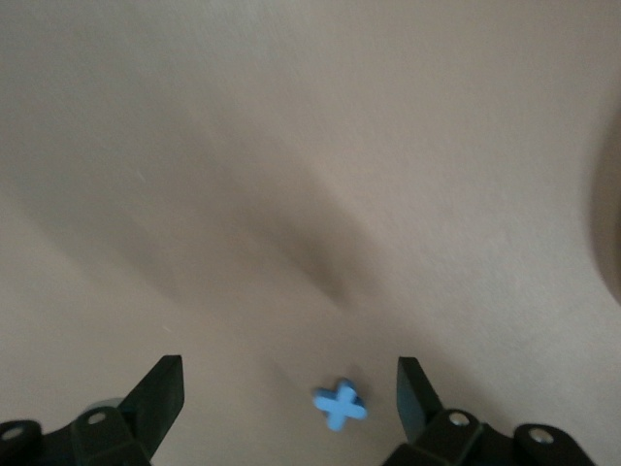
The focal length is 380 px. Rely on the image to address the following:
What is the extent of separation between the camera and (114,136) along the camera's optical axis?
0.624 ft

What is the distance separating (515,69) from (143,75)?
0.178 meters

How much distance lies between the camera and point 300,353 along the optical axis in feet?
0.697

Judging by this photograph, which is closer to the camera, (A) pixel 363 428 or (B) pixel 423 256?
(B) pixel 423 256

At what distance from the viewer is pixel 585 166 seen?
0.181 meters

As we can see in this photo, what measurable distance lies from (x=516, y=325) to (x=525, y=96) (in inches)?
4.63

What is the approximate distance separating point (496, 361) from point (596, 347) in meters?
0.053

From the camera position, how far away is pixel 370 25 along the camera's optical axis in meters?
0.173

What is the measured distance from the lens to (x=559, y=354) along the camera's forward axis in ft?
0.672

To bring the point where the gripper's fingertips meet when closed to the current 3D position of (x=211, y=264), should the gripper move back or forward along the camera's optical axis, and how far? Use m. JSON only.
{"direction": "forward", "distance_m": 0.039}

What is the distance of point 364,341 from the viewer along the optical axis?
0.685ft

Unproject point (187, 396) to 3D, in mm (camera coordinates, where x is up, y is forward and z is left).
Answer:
(-95, 223, 75)

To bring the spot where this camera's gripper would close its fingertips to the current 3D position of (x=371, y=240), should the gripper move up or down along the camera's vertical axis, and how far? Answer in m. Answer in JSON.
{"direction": "up", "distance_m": 0.061}

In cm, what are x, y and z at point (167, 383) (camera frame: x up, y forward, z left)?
(-5.3, 13.5, 5.3)

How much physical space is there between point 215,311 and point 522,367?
17.3 cm

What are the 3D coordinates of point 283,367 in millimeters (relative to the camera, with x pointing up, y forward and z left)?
(-75, 215, 17)

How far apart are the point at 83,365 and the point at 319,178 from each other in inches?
7.02

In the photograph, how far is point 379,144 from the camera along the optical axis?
184 mm

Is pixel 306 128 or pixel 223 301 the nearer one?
pixel 306 128

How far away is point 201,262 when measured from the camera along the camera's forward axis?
20.3 centimetres

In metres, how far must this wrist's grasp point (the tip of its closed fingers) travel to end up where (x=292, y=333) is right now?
0.046

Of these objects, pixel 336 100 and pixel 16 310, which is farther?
pixel 16 310

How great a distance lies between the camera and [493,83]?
0.175 meters

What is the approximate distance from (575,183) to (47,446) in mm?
232

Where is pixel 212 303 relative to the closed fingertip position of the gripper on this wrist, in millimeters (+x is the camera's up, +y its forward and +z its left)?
(26, 44, 45)
